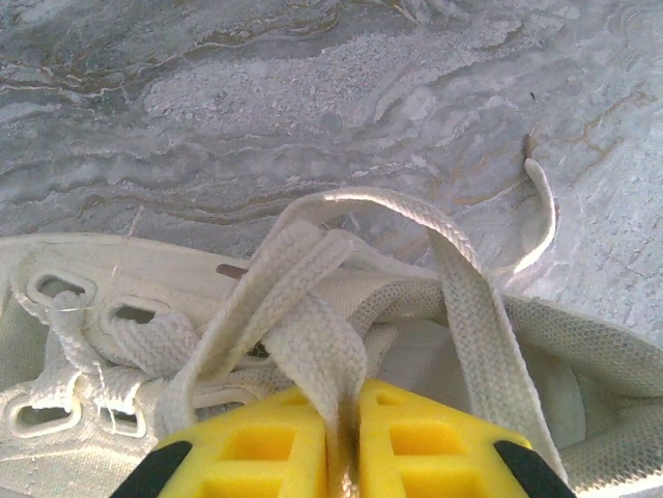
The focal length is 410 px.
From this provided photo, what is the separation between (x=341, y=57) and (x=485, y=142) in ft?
0.31

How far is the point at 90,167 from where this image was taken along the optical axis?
0.20m

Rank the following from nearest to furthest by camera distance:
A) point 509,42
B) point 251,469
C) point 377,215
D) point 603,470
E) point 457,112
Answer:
point 251,469, point 603,470, point 377,215, point 457,112, point 509,42

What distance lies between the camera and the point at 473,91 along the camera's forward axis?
0.23 m

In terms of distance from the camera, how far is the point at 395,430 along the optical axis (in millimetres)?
70

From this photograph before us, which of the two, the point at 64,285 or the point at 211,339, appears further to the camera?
the point at 64,285

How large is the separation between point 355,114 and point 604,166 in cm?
13.4

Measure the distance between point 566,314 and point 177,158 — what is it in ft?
0.61

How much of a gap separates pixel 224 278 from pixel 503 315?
0.265 feet

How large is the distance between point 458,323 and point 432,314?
0.034ft

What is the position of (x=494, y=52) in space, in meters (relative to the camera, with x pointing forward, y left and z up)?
(0.239, -0.094, 0.117)

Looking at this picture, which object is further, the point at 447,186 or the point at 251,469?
the point at 447,186

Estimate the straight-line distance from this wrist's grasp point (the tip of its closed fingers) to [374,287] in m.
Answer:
0.03

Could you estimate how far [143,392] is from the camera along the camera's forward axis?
9.8 cm

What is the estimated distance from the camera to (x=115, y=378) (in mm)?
103

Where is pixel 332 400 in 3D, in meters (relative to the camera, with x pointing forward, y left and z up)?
(0.074, 0.001, -0.027)

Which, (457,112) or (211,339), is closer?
(211,339)

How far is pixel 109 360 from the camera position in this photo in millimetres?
109

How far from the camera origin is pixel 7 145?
207mm

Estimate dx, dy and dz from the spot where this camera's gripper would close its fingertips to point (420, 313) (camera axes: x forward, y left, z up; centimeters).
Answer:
(1.7, -2.1, 1.8)

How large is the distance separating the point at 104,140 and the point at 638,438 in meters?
0.24

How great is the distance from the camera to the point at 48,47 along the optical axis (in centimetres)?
23.2

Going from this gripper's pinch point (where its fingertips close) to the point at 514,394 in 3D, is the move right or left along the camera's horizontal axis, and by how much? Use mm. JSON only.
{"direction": "right", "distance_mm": 37}

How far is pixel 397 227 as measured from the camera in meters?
0.20

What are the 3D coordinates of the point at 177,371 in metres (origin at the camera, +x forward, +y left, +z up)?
(0.098, 0.039, -0.030)

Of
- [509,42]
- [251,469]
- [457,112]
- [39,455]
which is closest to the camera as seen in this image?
[251,469]

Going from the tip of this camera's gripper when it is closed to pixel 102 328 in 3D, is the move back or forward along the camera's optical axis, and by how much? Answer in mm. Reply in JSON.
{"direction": "forward", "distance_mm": 19}
